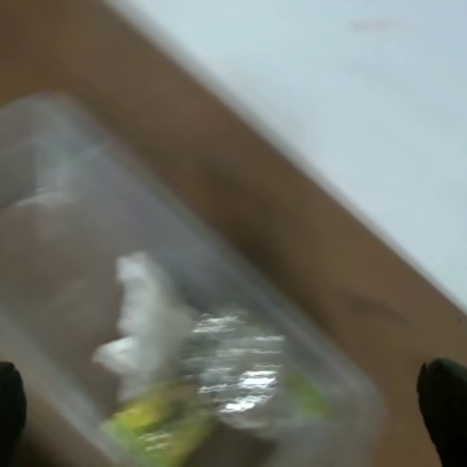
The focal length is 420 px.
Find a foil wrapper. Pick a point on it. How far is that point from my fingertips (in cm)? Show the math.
Where the fingertips would meet: at (214, 384), depth ≈ 9.5 cm
Foil wrapper: at (234, 358), depth ≈ 30.0 cm
Ahead = object depth - fingertip depth = 30.0 - 9.5 = 20.5 cm
Right of the fingertips ≈ 1.2 cm
Down from the fingertips ≈ 5.4 cm
Straight-line distance = √(ahead² + right² + down²) = √(20.5² + 1.2² + 5.4²) = 21.2 cm
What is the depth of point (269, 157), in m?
0.489
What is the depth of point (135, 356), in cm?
32.0
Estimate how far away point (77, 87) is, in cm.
44.1
